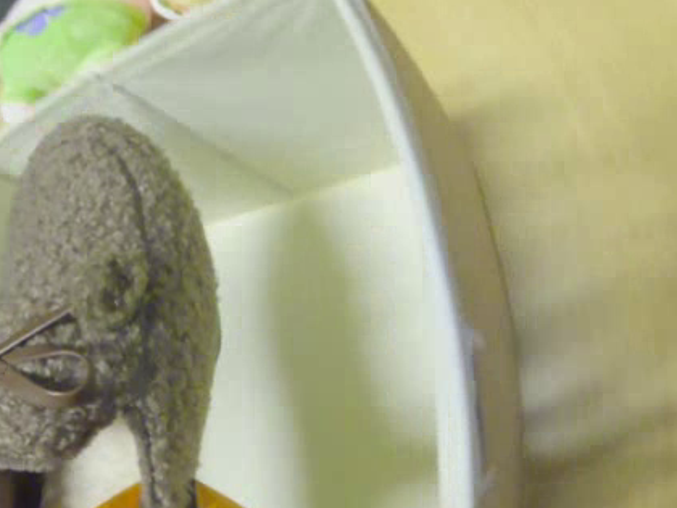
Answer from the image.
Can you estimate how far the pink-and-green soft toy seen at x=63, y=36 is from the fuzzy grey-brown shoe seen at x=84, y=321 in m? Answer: 0.353
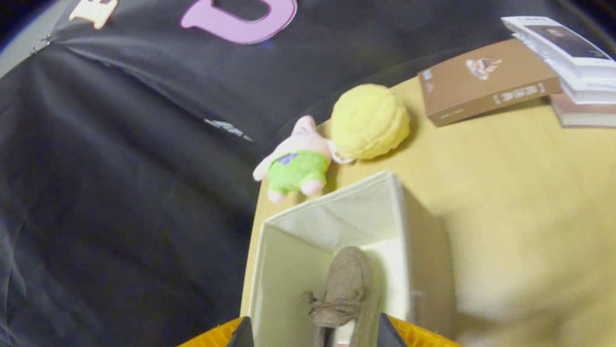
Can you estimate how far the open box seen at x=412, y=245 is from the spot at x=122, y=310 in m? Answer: 0.645
